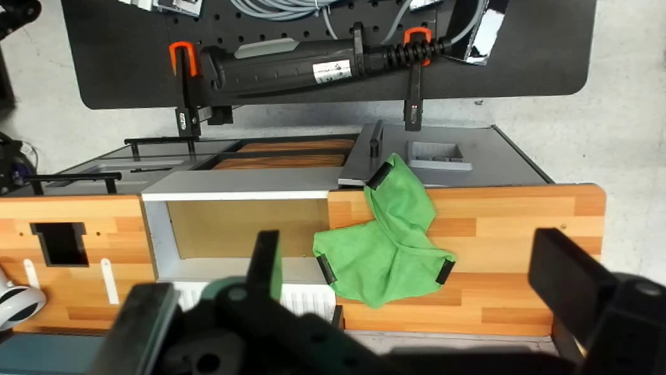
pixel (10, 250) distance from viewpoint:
86cm.
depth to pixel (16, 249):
86cm.
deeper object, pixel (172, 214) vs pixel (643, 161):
Pixel (643, 161).
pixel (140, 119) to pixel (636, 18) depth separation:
28cm.
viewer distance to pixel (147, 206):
80cm.
